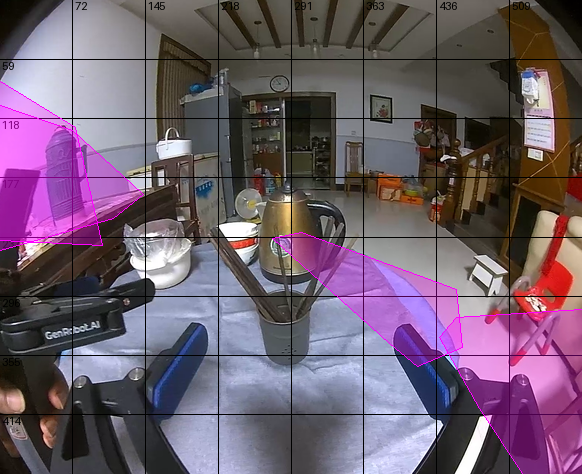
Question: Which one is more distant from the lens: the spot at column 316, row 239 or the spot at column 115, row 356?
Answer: the spot at column 316, row 239

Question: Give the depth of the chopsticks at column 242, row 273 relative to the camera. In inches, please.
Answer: 12.9 inches

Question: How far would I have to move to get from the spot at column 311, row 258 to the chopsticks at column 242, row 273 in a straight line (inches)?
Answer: 9.2 inches

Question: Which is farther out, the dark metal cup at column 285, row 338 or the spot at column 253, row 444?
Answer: the dark metal cup at column 285, row 338

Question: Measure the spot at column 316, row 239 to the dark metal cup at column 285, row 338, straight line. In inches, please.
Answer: 10.7 inches

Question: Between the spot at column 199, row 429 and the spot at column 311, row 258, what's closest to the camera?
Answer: the spot at column 199, row 429

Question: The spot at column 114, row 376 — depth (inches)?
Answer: 10.4 inches

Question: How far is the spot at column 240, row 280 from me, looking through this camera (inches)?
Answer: 12.9 inches

